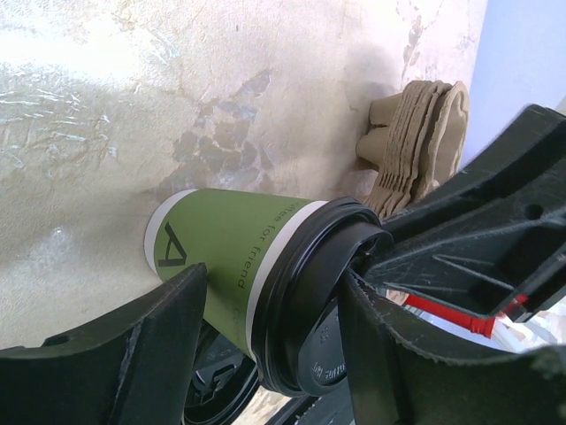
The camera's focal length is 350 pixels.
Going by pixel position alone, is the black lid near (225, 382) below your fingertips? yes
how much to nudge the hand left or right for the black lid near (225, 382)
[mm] left: 36
